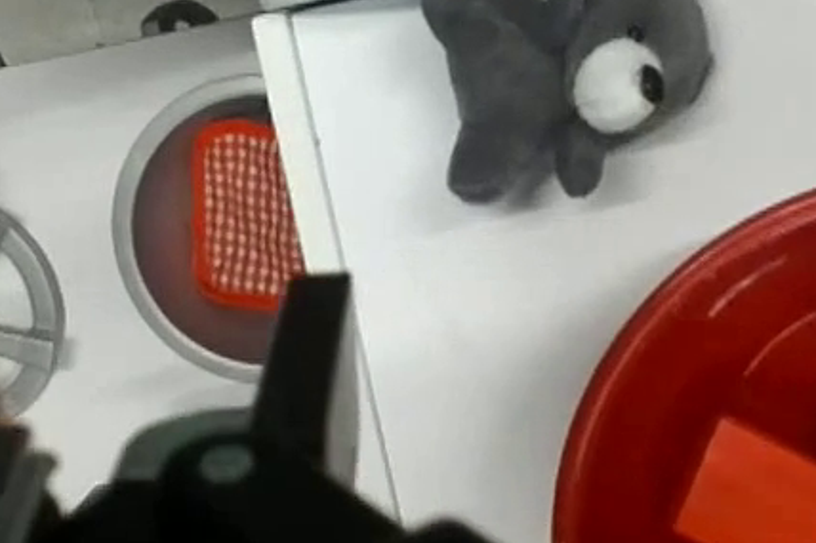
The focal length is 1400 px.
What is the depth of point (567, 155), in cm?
30.0
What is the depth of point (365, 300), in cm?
34.2
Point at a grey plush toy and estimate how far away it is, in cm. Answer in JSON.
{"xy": [580, 65], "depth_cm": 29.2}
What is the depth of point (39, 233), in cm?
75.4
